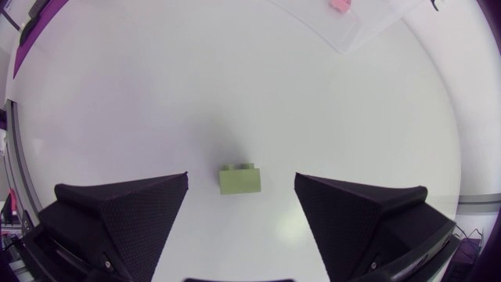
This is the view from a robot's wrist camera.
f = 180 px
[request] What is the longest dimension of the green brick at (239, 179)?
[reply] 0.030 m
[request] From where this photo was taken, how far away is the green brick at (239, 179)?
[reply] 0.129 m
